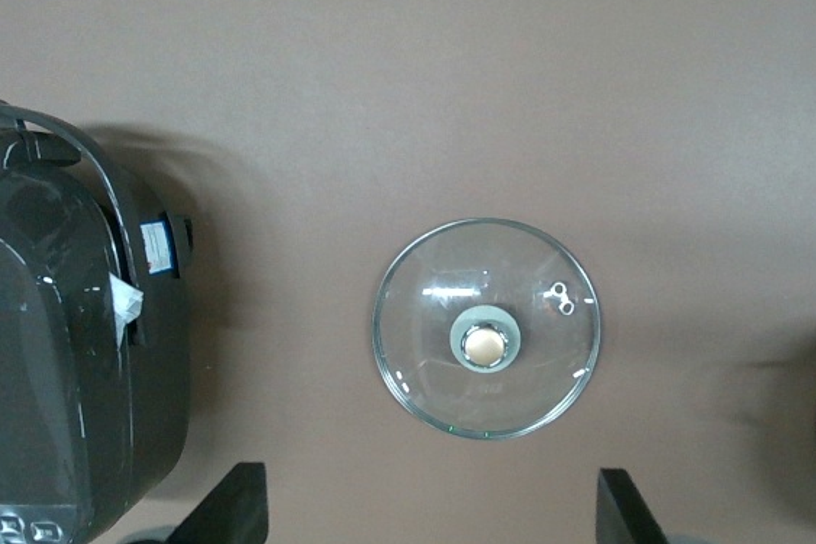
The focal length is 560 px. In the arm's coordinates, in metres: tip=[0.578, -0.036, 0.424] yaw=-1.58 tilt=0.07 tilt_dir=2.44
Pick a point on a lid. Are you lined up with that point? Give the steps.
Lid: at (487, 319)
Going straight down, the gripper lands at: (478, 286)
Gap right in the picture ≈ 0.010 m
Gap up in the picture ≈ -0.026 m
Picture right, in the arm's axes = (cos(yaw), sin(yaw)) = (cos(-1.58), sin(-1.58)) = (-0.009, -1.000)
Picture up, in the arm's axes = (-sin(yaw), cos(yaw)) = (1.000, -0.009)
Move = gap right * picture right + gap up * picture up = 0.010 * (-0.009, -1.000) + (-0.026) * (1.000, -0.009) = (-0.026, -0.010) m
Goal = tip + move = (0.578, -0.036) + (-0.026, -0.010) = (0.552, -0.046) m
Length of the move = sqrt((-0.026)^2 + (-0.010)^2) = 0.028 m
Lined up (within 0.02 m)? 0.028 >= 0.02, so no
